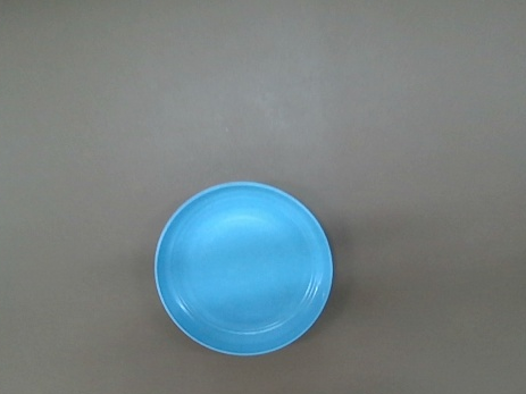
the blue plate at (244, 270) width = 19.7 cm
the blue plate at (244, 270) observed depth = 50.6 cm
